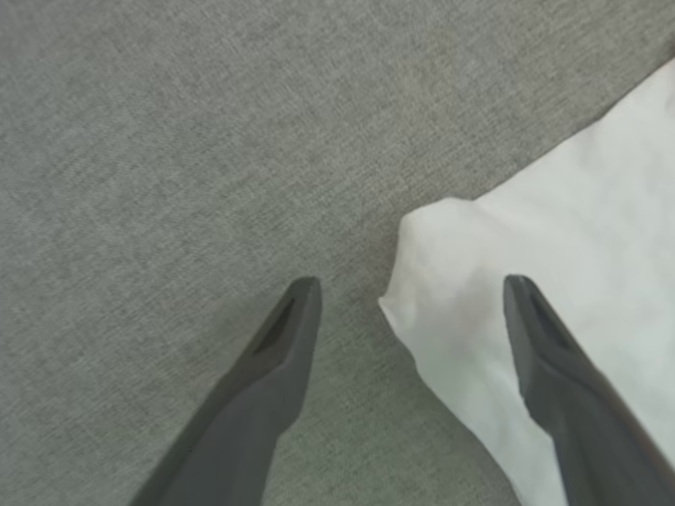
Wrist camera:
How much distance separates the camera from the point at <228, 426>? 7.0 cm
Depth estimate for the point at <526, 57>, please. 12.2 cm
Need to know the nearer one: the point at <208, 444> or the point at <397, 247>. The point at <208, 444>
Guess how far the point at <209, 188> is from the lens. 13.4 cm
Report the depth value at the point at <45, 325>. 14.3 cm
